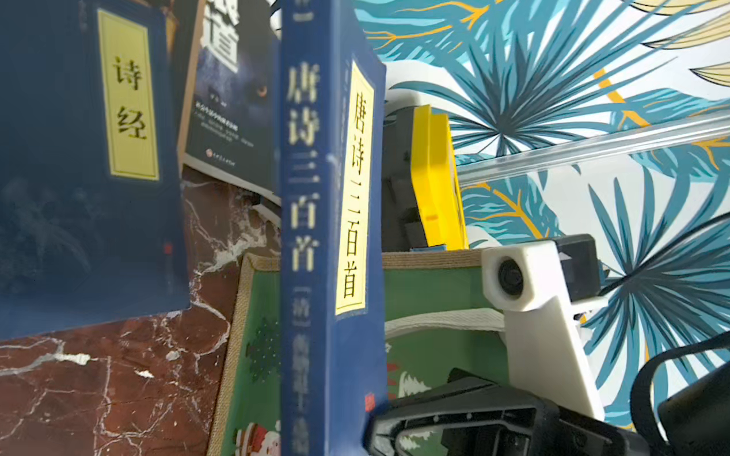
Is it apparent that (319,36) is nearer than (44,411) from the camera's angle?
Yes

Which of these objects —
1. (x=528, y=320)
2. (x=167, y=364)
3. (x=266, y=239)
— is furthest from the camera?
(x=266, y=239)

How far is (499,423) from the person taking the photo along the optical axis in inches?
7.22

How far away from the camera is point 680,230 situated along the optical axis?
81.5 cm

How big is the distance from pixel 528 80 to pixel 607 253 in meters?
0.359

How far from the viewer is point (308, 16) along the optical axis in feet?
0.211

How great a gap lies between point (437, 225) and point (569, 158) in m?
0.432

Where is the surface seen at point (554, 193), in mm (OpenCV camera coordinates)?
(391, -62, 910)

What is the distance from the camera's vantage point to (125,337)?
0.763 ft

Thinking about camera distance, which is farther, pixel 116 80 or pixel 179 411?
pixel 179 411

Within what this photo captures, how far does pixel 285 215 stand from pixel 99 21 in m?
0.237

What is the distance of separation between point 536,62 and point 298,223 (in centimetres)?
72.4

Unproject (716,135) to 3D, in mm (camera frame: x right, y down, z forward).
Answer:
(634, -151, 848)

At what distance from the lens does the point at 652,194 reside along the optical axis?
2.793 ft

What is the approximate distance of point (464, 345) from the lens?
30.2 centimetres

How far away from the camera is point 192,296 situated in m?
0.300

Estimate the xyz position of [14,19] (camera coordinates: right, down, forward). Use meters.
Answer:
(-0.173, -0.097, 0.175)

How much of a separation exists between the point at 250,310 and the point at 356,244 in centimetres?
25.4

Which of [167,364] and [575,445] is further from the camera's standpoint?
[167,364]

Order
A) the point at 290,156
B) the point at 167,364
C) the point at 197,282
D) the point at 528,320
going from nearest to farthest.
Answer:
1. the point at 290,156
2. the point at 528,320
3. the point at 167,364
4. the point at 197,282

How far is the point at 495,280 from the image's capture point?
0.226 metres

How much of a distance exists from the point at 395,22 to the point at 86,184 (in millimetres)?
497

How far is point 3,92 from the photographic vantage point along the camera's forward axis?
0.541ft
